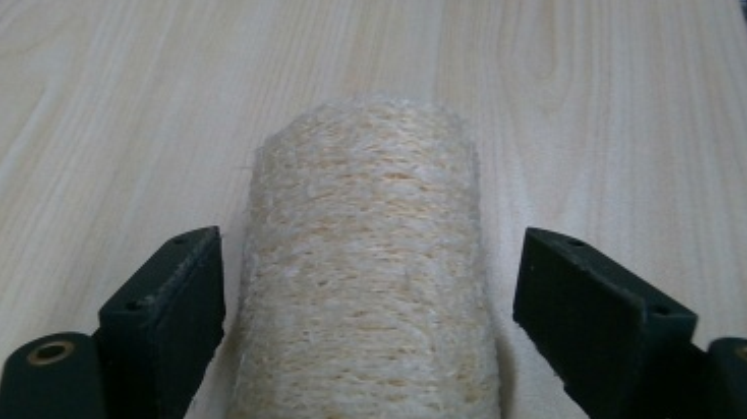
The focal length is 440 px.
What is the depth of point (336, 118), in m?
0.08
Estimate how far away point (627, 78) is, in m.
0.14
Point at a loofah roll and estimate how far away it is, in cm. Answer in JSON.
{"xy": [365, 395], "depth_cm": 6.1}
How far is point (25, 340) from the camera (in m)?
0.11
